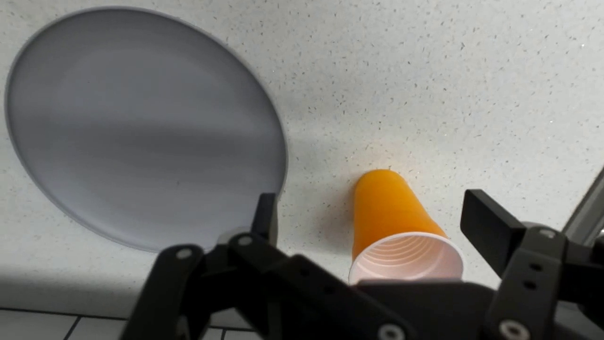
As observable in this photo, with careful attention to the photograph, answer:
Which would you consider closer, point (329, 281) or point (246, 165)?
point (329, 281)

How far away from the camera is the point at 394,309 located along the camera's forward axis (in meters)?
0.088

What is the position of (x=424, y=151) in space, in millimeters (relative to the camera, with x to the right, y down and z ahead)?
(122, -19, 350)

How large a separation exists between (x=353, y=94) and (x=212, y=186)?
0.175 m

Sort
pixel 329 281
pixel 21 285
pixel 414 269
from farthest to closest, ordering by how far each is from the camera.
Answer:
pixel 21 285 > pixel 414 269 > pixel 329 281

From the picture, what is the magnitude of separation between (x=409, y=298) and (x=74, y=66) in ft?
1.132

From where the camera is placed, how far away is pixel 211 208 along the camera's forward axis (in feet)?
1.256

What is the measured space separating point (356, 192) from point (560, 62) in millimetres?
212

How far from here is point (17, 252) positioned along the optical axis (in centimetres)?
43.9

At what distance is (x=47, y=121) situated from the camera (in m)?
0.338

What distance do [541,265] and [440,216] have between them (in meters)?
0.308

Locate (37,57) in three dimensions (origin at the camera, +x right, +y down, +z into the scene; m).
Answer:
(-0.238, -0.101, 0.309)

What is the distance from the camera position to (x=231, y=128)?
335mm

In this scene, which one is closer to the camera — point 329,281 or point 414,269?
point 329,281

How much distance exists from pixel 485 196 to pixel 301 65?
0.208m

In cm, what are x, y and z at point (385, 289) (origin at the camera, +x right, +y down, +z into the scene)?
(2.2, 3.3, 9.5)

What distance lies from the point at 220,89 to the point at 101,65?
0.351 feet

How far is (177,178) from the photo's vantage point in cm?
36.6

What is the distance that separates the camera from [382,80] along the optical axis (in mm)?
314

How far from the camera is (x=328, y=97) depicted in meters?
0.324

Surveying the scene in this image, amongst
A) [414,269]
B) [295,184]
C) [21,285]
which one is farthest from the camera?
[21,285]

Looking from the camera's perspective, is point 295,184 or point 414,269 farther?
point 295,184

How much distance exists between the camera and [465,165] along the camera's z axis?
0.356 metres
